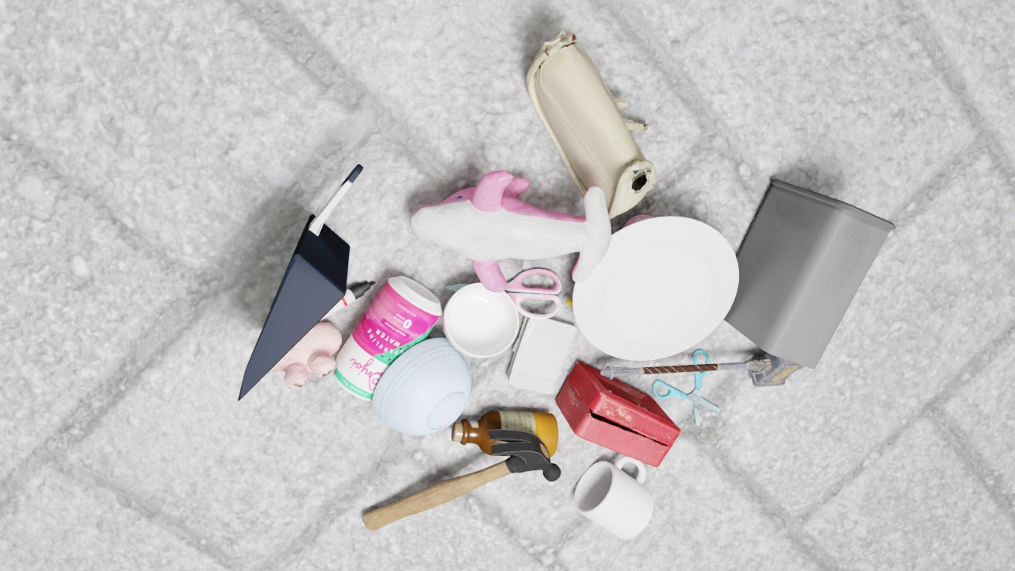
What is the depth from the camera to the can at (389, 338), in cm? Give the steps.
Edges: (423, 285), (351, 393)
True span across the line of sight ≈ 18.1 cm
Apparent span = sqrt((423 - 351)^2 + (393 - 285)^2) = 130 px
Focal length ≈ 730 px
Distance from the camera = focal length * true span / apparent span = 730 * 18.1 / 130 = 101.6 cm
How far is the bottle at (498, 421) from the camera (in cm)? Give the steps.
Edges: (451, 432), (558, 435)
True span across the line of sight ≈ 16.1 cm
Apparent span = sqrt((558 - 451)^2 + (435 - 432)^2) = 107 px
Distance from the camera = focal length * true span / apparent span = 730 * 16.1 / 107 = 109.8 cm
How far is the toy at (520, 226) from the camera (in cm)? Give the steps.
Edges: (411, 229), (607, 204)
True span across the line of sight ≈ 26.4 cm
Apparent span = sqrt((607 - 411)^2 + (229 - 204)^2) = 198 px
Distance from the camera = focal length * true span / apparent span = 730 * 26.4 / 198 = 97.3 cm
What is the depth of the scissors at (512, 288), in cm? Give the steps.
Edges: (445, 288), (561, 288)
True span across the line of sight ≈ 16.9 cm
Apparent span = 561 - 445 = 116 px
Distance from the camera = focal length * true span / apparent span = 730 * 16.9 / 116 = 106.4 cm
